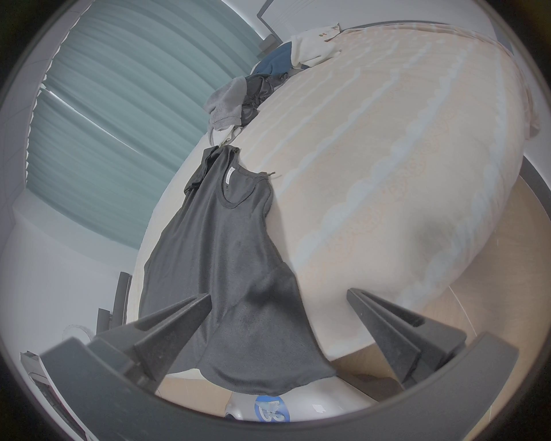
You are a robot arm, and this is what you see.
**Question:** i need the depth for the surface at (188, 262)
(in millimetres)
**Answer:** 234

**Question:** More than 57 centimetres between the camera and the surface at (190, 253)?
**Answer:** no

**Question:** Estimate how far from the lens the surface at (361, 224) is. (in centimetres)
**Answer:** 9.7

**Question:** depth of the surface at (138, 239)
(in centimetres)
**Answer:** 184.7

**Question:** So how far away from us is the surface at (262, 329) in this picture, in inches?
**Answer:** 4.2

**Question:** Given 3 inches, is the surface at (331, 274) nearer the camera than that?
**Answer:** no

